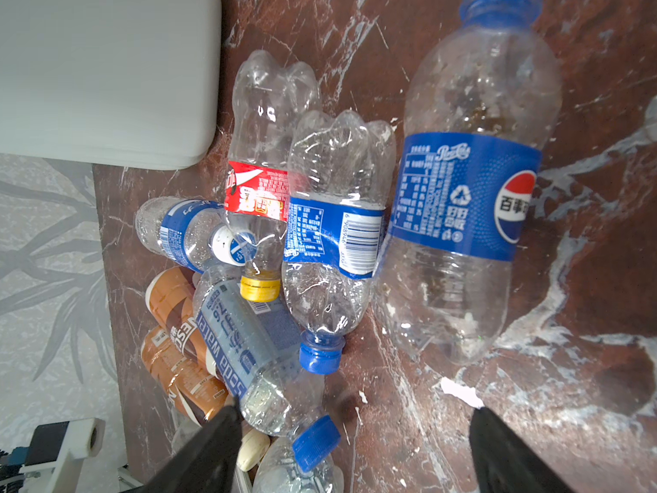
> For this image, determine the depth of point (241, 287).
About 0.231 meters
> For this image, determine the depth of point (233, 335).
About 0.220 meters
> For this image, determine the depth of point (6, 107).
About 0.221 meters
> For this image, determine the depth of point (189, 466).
About 0.070 meters
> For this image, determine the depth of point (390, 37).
About 0.189 meters
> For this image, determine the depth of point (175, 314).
About 0.286 meters
